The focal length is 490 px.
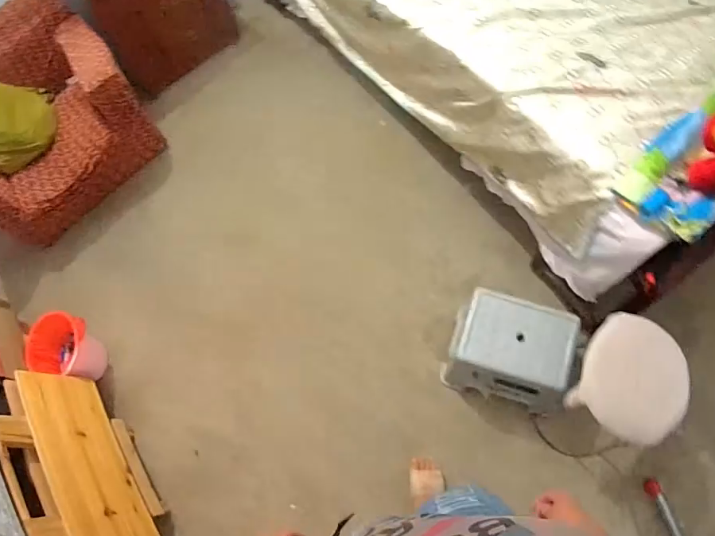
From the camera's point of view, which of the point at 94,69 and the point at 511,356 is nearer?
the point at 511,356

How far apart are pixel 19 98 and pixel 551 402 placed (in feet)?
7.327

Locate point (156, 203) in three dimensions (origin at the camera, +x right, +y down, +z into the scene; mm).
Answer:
(-829, -279, 1915)

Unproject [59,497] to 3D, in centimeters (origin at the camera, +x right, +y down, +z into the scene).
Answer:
(-78.8, 59.4, 102.3)

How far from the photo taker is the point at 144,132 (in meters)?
1.824

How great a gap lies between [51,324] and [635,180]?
1.764m

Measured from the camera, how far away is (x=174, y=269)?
1.792m

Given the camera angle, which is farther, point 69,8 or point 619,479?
point 69,8

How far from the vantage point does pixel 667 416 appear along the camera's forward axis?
943 millimetres

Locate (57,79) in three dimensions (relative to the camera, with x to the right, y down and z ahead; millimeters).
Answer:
(-1270, -844, 1718)

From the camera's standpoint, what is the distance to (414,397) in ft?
4.701

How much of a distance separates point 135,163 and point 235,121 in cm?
45.8

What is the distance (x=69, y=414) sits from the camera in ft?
4.140

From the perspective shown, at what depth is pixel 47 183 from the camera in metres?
1.632

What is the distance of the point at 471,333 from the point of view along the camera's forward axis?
4.093 ft

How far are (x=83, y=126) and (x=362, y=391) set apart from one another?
1.466 metres

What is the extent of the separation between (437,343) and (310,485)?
586mm

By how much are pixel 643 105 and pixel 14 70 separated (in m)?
2.344

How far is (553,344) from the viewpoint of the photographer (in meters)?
1.183

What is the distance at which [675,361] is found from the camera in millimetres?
956
